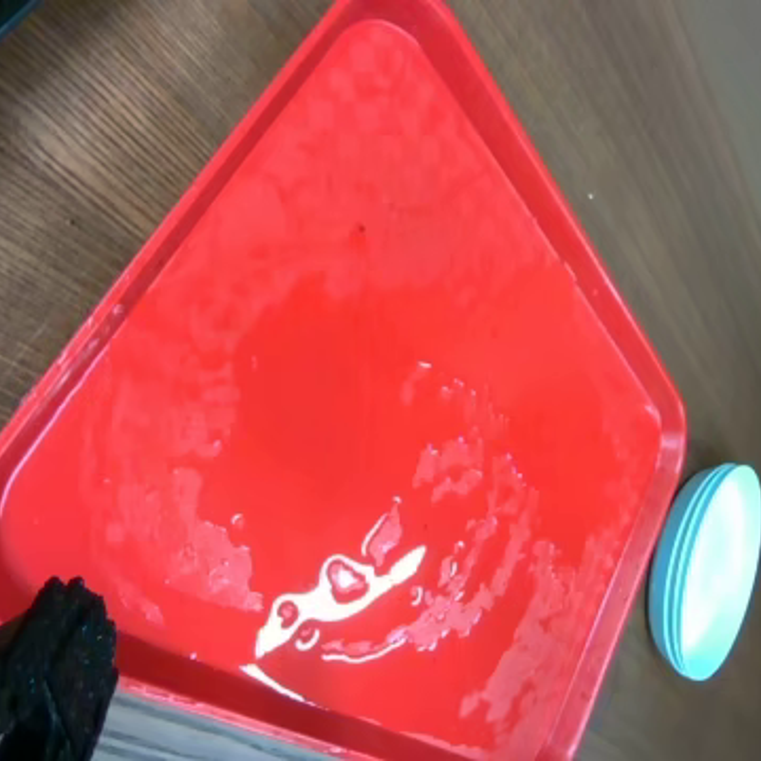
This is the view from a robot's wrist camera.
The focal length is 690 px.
Which way to the red tray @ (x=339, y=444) from the tool tip, left or right? Tell me briefly.
From what I can see, left.
The red tray: still ahead of the fingertips after they advance 40 cm in the direction they face?
No.
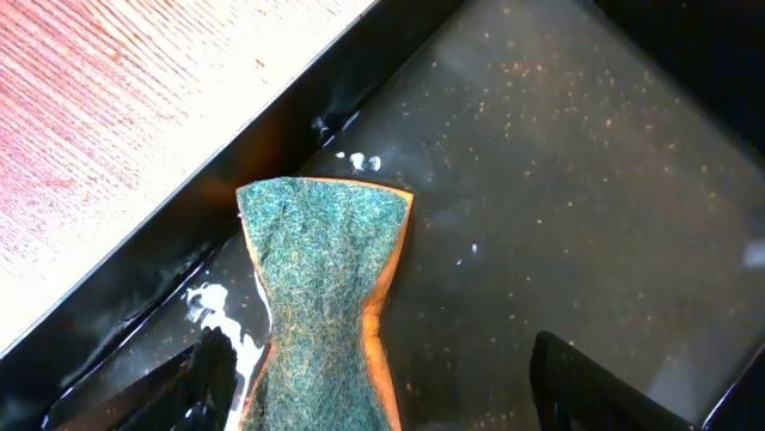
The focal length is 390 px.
Which way to the green-faced sponge from the tool tip, left or right? Tell me briefly.
From what I can see, left.
The green-faced sponge: still ahead of the fingertips after they advance 5.3 cm in the direction they face?
No.
